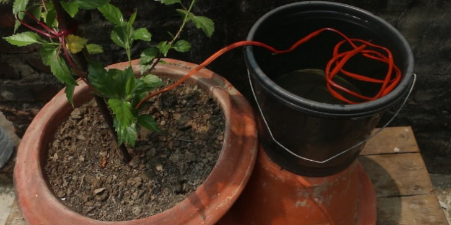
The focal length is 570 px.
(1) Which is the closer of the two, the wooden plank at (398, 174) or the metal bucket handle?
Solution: metal bucket handle
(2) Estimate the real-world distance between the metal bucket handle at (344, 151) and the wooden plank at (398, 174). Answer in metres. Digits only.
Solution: 0.306
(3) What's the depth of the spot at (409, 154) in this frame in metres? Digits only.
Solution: 1.116
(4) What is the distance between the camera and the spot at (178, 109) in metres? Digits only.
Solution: 0.957
